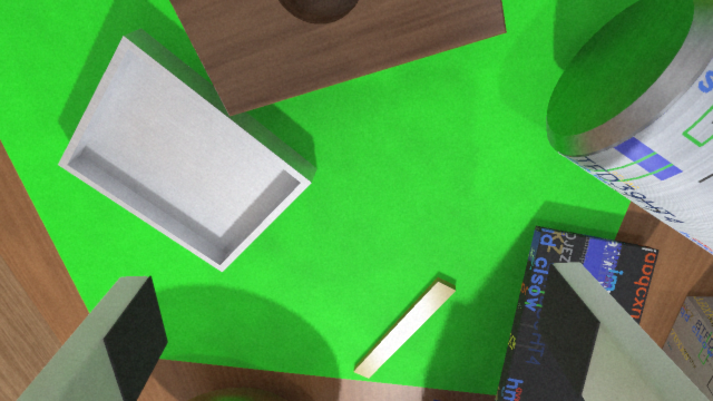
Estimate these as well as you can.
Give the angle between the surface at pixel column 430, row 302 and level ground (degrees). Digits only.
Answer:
0
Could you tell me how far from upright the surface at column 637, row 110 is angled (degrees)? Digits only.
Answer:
44
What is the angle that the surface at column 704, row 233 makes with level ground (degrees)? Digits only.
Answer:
48
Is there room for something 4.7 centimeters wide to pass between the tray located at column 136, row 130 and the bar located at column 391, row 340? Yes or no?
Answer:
yes
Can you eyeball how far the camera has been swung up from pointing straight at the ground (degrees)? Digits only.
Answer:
35
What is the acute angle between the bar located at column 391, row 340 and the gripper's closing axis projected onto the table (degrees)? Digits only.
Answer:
61
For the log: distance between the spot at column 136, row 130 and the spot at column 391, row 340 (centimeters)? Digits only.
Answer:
16.1
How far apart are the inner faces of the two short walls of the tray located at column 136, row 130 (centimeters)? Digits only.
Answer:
7.7
